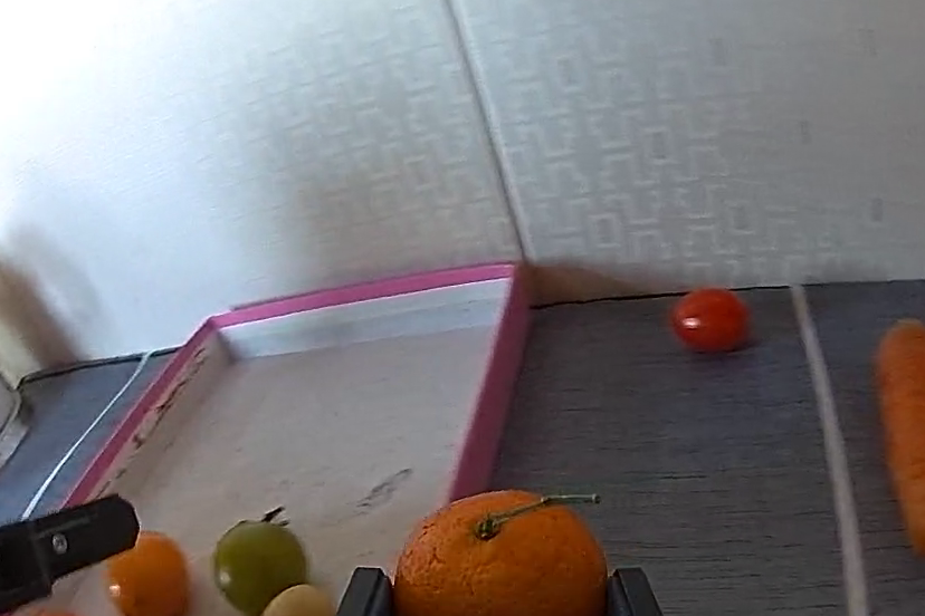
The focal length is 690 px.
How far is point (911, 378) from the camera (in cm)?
19.6
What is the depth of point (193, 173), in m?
0.325
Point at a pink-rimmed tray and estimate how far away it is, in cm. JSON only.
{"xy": [353, 406], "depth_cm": 30.9}
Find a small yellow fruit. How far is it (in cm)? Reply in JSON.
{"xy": [303, 613], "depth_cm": 19.5}
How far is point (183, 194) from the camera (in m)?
0.336
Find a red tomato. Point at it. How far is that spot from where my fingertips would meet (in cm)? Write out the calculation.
Where the fingertips would meet: pixel (502, 593), depth ~ 12.9 cm
Red tomato: pixel (707, 321), depth ~ 26.1 cm
Forward = object depth - fingertip depth = 26.1 - 12.9 = 13.2 cm
Right of the fingertips ~ 8.2 cm
Down from the fingertips ~ -6.9 cm
Total distance = sqrt(forward**2 + right**2 + down**2) = sqrt(13.2**2 + 8.2**2 + (-6.9)**2) = 17.0 cm
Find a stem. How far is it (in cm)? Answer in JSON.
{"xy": [489, 522], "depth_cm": 11.5}
